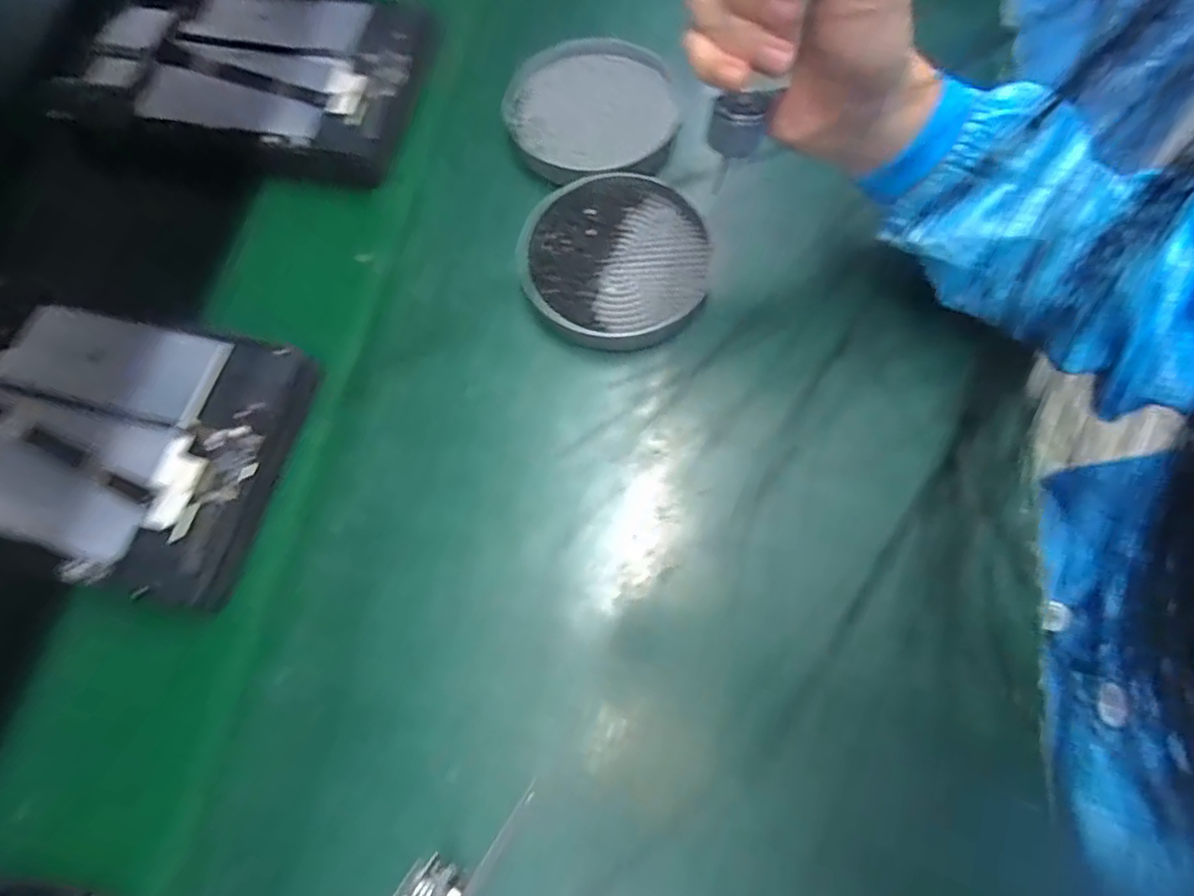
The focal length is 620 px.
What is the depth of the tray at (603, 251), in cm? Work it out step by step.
Opposite edges: (517, 254), (713, 254)
Actual size ≈ 12.0 cm
Size in the image = 713 − 517 = 196 px
Depth = focal length × actual size ÷ size in the image = 620 × 12.0 ÷ 196 = 38.0 cm
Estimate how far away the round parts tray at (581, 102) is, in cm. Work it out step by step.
Opposite edges: (501, 111), (682, 111)
Actual size ≈ 12.2 cm
Size in the image = 682 − 501 = 181 px
Depth = focal length × actual size ÷ size in the image = 620 × 12.2 ÷ 181 = 41.8 cm
